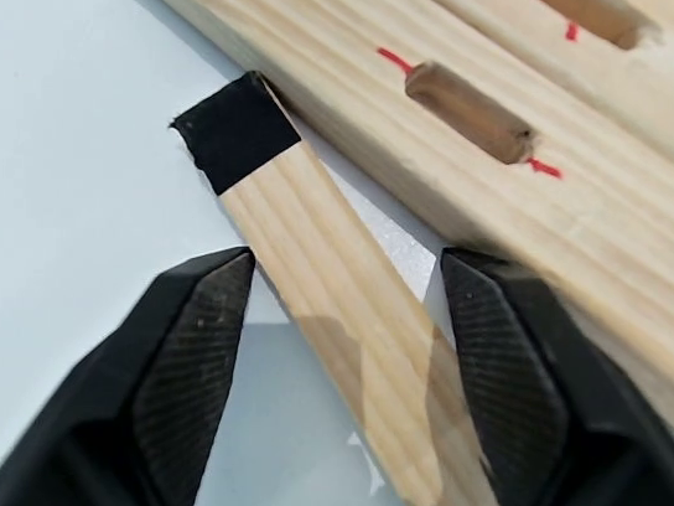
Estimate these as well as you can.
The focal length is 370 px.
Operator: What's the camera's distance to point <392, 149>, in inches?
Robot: 3.5 in
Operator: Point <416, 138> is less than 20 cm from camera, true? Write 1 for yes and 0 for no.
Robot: 1
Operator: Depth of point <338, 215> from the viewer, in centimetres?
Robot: 9.6 cm
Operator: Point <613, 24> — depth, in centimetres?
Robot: 9.7 cm
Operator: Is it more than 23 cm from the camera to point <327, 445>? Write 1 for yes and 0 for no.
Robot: 0
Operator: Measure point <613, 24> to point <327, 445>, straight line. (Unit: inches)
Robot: 5.3 in
